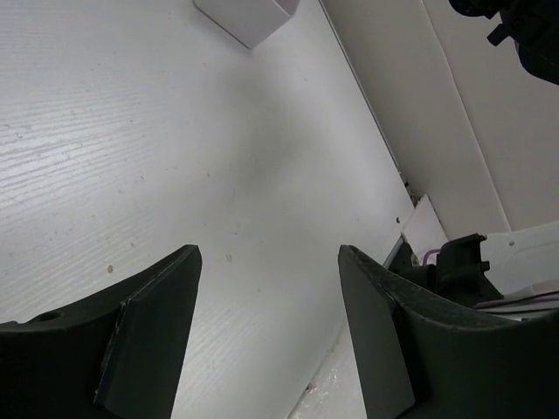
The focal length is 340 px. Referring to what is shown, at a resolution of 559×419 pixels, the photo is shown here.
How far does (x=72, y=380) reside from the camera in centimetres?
6.1

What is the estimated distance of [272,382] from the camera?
0.322m

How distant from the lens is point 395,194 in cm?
64.2

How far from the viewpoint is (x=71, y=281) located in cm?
22.5

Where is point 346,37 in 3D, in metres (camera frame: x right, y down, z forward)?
(0.132, -0.363, 0.697)

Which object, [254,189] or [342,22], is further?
[342,22]

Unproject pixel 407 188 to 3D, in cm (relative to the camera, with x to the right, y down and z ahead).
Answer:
(26.9, -5.5, 73.3)

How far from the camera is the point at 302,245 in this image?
0.407 meters

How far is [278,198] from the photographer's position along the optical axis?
0.398 metres

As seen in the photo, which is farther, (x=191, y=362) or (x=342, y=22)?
(x=342, y=22)

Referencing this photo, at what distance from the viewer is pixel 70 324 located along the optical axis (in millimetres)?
64

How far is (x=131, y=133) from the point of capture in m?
0.285

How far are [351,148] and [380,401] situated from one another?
0.508 m

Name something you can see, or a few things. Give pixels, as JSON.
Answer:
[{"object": "bin", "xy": [248, 13]}]

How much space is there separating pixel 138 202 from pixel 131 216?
1.4 cm

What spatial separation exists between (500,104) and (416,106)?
0.145 meters

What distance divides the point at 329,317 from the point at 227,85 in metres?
0.294

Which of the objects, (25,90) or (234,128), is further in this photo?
(234,128)
